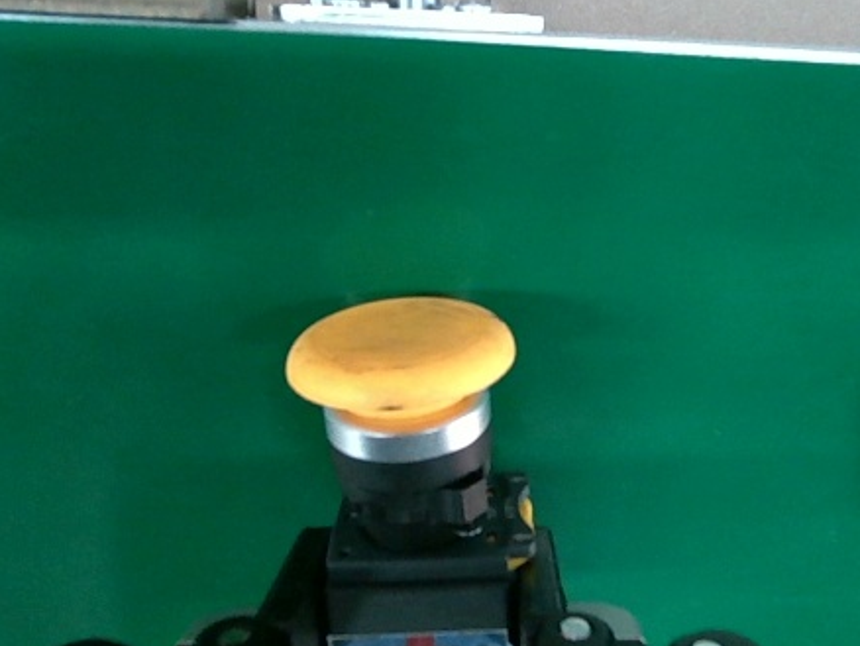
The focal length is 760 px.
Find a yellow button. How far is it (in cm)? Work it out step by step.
Location: (395, 362)
Edges: (291, 384), (514, 340)
Size in pixels = sqrt((514 - 291)^2 + (384 - 340)^2) = 227 px
Physical size ≈ 4.0 cm
Depth = focal length * physical size / size in pixels = 760 * 4.0 / 227 = 13.4 cm
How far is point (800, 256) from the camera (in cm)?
15.3
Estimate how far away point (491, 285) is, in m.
0.152
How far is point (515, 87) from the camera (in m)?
0.139
